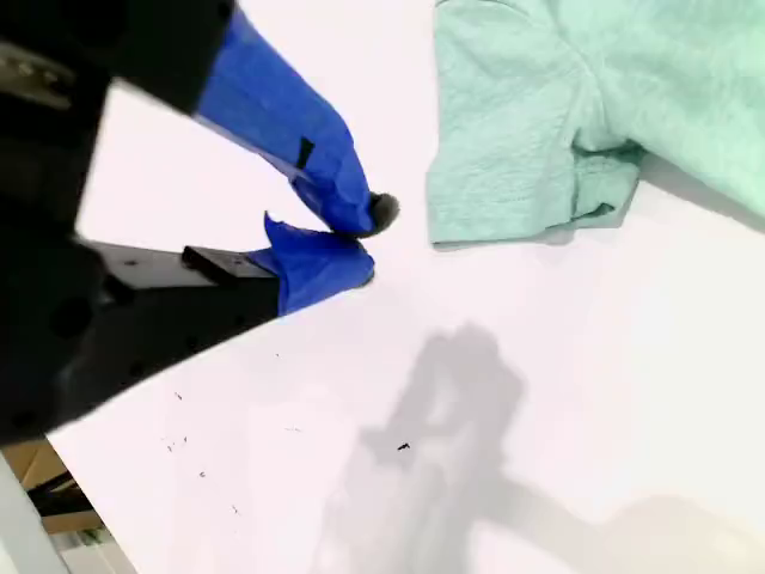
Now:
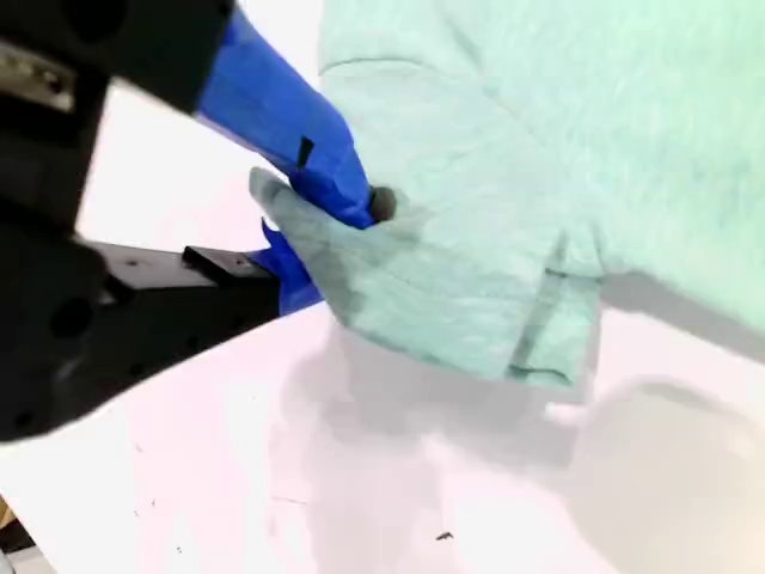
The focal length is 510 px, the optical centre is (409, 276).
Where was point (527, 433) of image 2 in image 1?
[461, 380]
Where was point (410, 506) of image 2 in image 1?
[378, 432]
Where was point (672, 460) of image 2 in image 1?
[543, 393]
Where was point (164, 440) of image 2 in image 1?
[195, 388]
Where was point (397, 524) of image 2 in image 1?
[367, 445]
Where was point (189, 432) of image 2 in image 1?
[217, 382]
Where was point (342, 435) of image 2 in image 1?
[334, 384]
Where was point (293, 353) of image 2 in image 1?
[305, 325]
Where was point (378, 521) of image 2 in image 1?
[354, 444]
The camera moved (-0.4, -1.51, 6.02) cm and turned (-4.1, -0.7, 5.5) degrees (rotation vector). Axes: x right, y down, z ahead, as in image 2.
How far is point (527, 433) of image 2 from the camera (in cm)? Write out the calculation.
In image 1: (461, 380)
Lens distortion: too large to triangulate
Depth by eye ≈ 11.9 cm
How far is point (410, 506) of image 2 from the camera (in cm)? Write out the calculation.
In image 1: (378, 432)
Lens distortion: too large to triangulate
Depth by eye ≈ 13.5 cm
